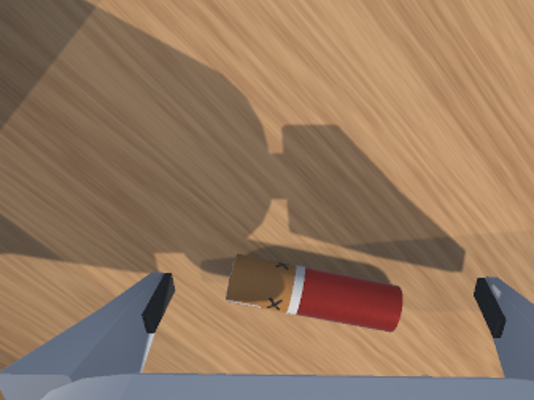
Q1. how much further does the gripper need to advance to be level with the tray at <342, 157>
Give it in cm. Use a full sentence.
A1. Ignoring sideways offset, the tray at <342, 157> is ahead of the fingertips along the gripper's pointing direction by 0.7 cm.

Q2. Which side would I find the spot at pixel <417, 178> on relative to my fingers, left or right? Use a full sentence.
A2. In the photo, the spot at pixel <417, 178> is found to the right of the gripper.

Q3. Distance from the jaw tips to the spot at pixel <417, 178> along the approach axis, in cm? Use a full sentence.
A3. Depth-wise, along the approach, the spot at pixel <417, 178> lies in front of the fingers by 0.8 cm.

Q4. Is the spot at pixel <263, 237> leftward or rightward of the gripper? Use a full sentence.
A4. With the gripper as reference, the spot at pixel <263, 237> sits to the left.

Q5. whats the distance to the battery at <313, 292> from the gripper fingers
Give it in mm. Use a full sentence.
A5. From the end effector fingertips to the battery at <313, 292> it is 8 mm.

